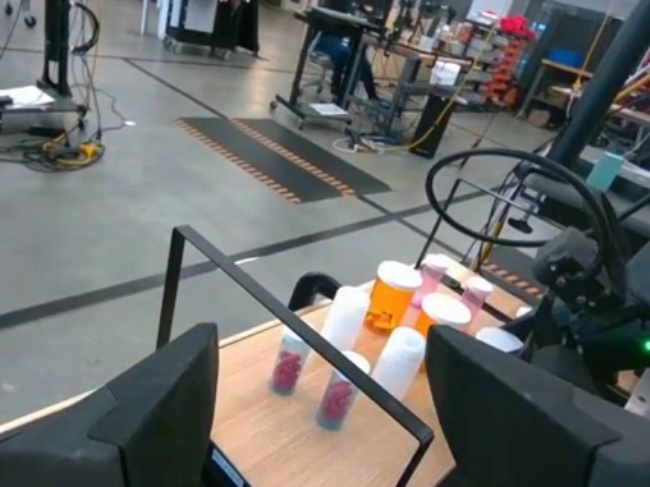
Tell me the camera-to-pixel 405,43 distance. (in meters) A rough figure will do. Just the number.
4.5

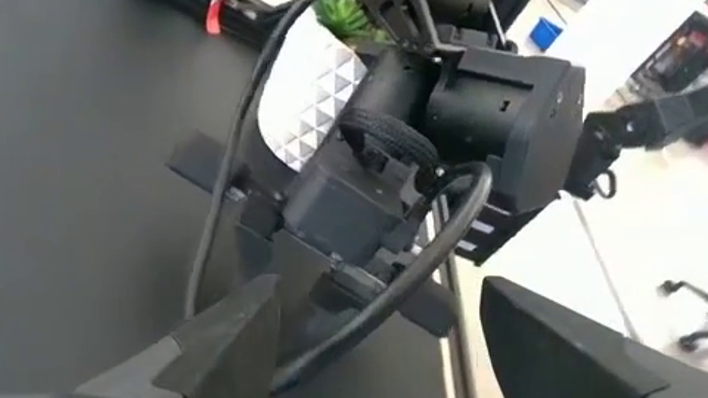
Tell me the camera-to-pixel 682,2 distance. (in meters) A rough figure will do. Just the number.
3.6

